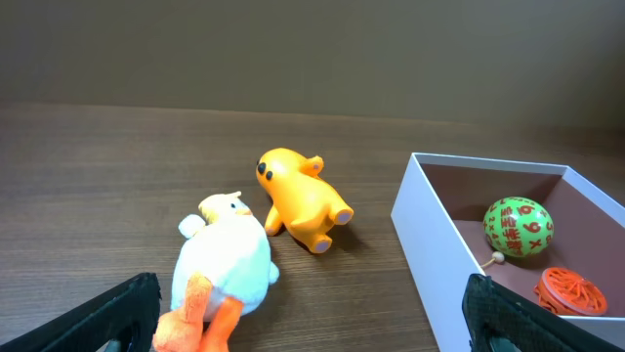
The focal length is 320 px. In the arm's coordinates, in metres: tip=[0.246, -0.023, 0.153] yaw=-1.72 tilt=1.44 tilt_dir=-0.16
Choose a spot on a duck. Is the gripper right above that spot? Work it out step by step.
Duck: at (224, 263)
Where the gripper would land: below the image
Offset right in the image: about -0.051 m
Offset up in the image: about 0.090 m
Image right, in the arm's axes = (cos(yaw), sin(yaw)) = (cos(-1.72), sin(-1.72)) = (-0.149, -0.989)
Image up, in the arm's axes = (-sin(yaw), cos(yaw)) = (0.989, -0.149)
Move = offset right * image right + offset up * image up = -0.051 * (-0.149, -0.989) + 0.090 * (0.989, -0.149) = (0.097, 0.037) m
Target = tip + move = (0.246, -0.023) + (0.097, 0.037) = (0.343, 0.014) m
Distance to move = sqrt(0.097^2 + 0.037^2) = 0.104 m
Lined up (within 0.02 m)? 0.104 >= 0.02, so no
